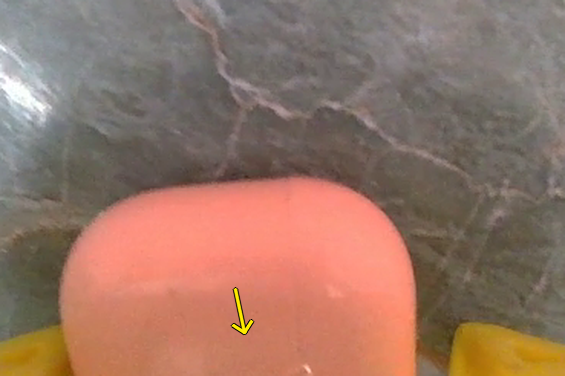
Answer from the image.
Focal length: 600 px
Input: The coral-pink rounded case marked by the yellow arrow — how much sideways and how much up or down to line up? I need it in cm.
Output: left by 0.4 centimetres, up by 1.9 centimetres
